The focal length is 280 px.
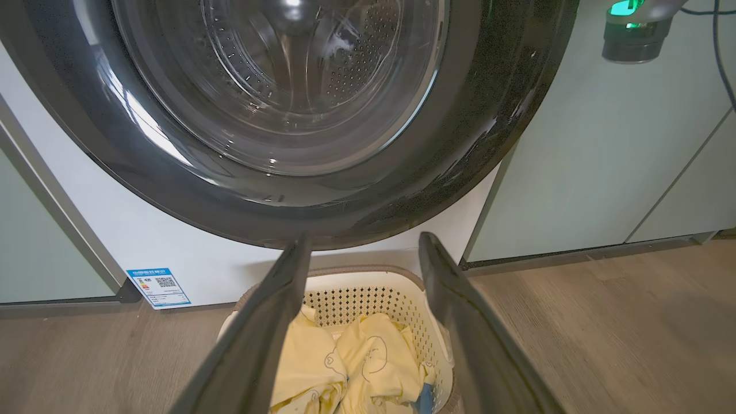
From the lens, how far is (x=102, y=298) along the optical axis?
1.593 feet

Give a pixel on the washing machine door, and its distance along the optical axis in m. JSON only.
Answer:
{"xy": [345, 213], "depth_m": 0.380}

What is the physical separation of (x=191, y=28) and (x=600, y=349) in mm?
818

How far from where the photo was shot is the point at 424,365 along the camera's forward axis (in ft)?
1.34

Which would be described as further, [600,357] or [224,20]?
[600,357]

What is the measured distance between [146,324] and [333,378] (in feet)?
1.36

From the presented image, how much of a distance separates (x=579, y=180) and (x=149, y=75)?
0.63 metres

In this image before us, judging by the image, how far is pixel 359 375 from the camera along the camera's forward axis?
0.41 meters

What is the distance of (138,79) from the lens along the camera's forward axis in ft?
0.90

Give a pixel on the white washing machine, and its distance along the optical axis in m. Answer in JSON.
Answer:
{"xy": [230, 264], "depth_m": 0.463}

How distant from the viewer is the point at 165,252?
0.42 m

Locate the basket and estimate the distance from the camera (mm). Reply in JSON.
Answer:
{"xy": [368, 302], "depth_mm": 503}

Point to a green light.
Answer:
[624,8]

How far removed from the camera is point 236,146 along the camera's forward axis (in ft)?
1.12

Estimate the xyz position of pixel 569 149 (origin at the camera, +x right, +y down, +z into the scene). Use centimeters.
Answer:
(31.1, -7.9, 42.8)

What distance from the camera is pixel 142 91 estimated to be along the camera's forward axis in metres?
0.28

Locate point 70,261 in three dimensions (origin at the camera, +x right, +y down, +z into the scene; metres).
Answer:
(-0.455, 0.094, 0.406)

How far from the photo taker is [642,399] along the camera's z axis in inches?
17.74

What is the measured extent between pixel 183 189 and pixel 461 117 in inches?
13.26

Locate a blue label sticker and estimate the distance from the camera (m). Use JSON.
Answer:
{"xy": [158, 287], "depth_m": 0.472}

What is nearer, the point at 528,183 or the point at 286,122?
the point at 286,122

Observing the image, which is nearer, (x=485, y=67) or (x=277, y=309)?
(x=277, y=309)
